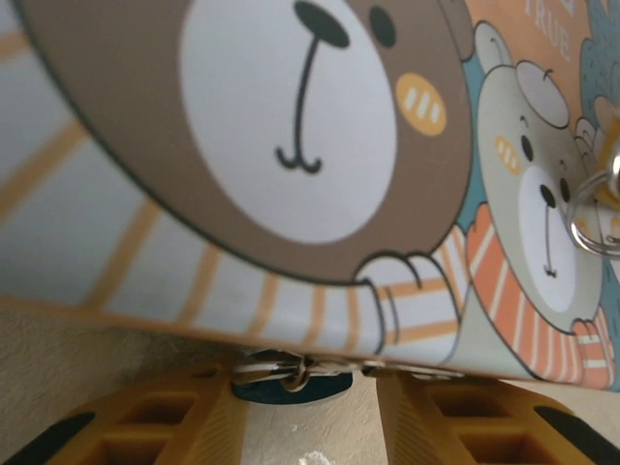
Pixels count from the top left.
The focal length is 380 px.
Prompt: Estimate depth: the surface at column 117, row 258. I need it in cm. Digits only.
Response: 3.5

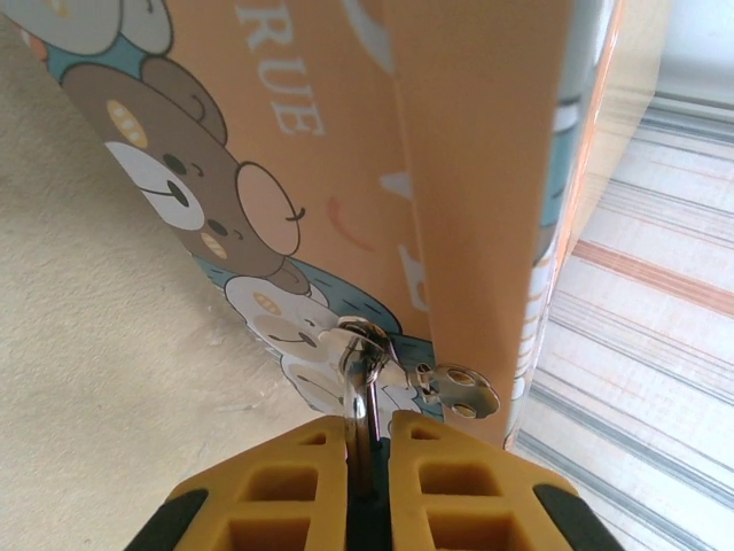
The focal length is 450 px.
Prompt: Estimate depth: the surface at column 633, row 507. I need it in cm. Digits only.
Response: 58.5

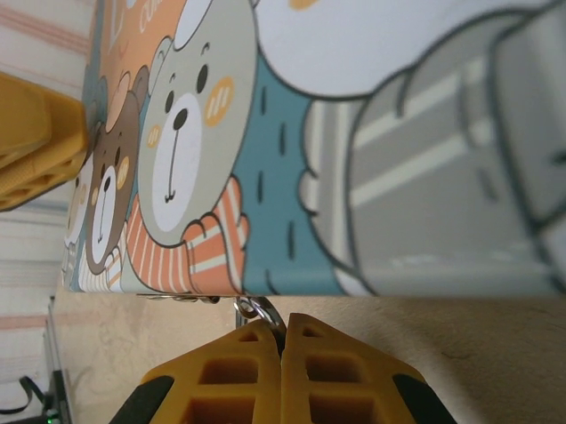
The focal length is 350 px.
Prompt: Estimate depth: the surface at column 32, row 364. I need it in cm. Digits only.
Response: 68.0

